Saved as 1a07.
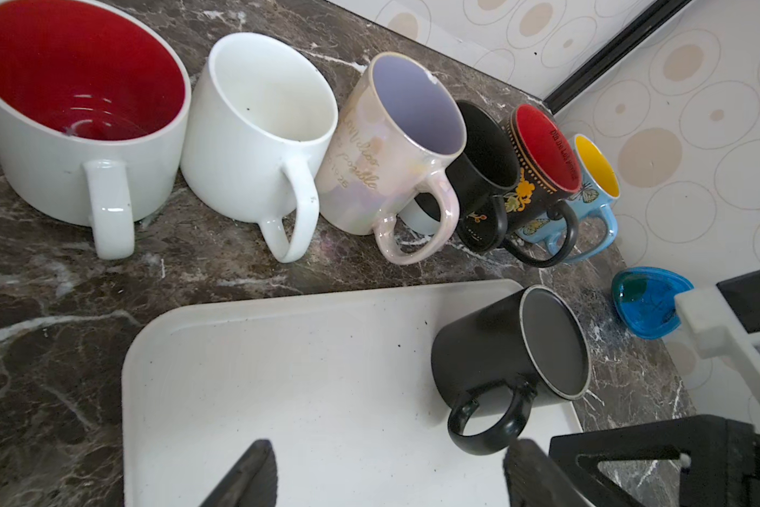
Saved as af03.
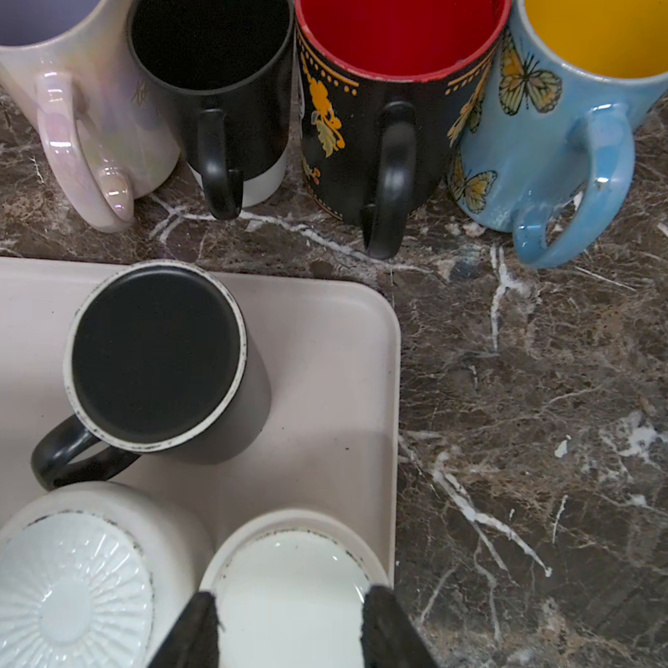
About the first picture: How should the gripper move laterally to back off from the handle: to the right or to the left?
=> Right.
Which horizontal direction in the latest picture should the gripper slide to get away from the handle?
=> Right.
